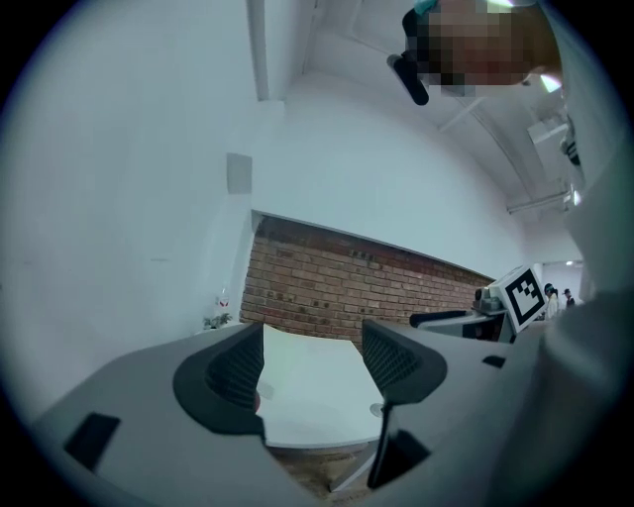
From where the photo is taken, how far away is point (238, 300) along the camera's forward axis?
0.91m

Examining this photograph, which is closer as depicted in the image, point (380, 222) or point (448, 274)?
point (380, 222)

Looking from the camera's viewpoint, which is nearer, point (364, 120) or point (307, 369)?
point (307, 369)

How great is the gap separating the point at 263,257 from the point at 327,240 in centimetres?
47.2

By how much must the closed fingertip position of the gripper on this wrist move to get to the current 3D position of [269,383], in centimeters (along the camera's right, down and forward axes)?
(-14.9, 34.4, 24.0)

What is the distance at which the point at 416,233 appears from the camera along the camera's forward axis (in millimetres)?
1029

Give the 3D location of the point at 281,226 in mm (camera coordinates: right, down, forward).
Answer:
(-249, -179, 1028)

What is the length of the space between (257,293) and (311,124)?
131.2 centimetres

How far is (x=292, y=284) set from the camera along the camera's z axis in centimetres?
101.1

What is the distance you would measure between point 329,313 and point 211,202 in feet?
3.34

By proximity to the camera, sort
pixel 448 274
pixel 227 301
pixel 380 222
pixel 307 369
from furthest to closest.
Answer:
pixel 448 274 > pixel 380 222 > pixel 227 301 > pixel 307 369

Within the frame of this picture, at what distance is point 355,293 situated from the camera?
1084 millimetres

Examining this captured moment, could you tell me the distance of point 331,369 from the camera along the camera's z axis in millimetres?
513

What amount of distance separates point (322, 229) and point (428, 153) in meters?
1.33

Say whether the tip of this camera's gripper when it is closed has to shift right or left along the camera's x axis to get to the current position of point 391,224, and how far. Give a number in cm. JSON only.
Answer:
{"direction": "right", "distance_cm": 52.5}

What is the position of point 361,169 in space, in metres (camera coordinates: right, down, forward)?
(0.315, -0.589, 0.972)

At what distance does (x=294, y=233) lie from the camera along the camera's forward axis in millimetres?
1040

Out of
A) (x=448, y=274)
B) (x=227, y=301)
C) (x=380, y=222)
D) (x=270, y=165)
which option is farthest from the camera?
(x=448, y=274)

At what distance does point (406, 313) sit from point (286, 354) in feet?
3.65

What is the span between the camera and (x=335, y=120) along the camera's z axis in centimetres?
96.6

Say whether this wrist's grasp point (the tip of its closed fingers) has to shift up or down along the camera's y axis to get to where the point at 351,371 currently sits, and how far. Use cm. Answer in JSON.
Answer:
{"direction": "down", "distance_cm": 45.6}

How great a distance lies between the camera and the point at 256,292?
3.161 feet

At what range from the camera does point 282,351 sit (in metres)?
0.55

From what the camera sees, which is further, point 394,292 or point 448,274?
point 448,274

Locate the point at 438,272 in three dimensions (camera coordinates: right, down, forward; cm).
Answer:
(121.4, 21.4, 125.0)

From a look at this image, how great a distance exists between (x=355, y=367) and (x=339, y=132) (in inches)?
59.00

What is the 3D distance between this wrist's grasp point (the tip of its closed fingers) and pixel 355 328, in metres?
1.13
